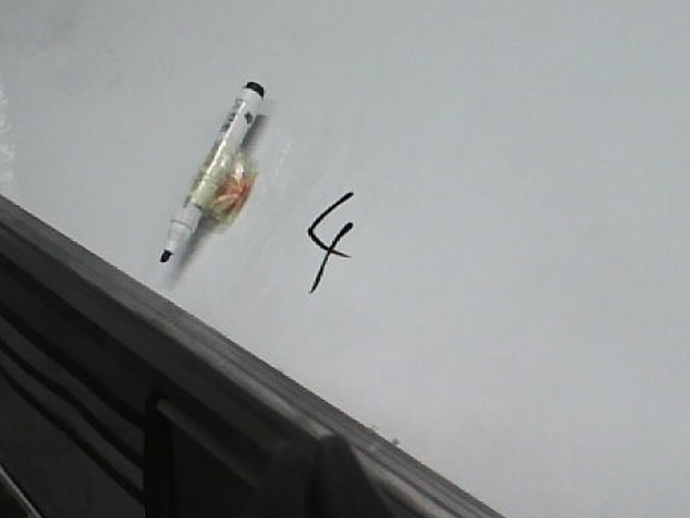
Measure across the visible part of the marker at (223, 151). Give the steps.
Physical size: about 12.9 cm
Opposite edges: (164, 263), (259, 84)
Apparent size = sqrt((259 - 164)^2 + (263 - 84)^2) = 203 px
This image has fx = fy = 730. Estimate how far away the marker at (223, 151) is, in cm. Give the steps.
Distance from the camera = focal length * physical size / apparent size = 730 * 12.9 / 203 = 46.4 cm
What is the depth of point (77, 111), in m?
0.595
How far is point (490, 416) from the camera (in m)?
0.321
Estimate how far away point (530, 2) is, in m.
0.413
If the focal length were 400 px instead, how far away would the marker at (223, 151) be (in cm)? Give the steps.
Distance from the camera = focal length * physical size / apparent size = 400 * 12.9 / 203 = 25.4 cm
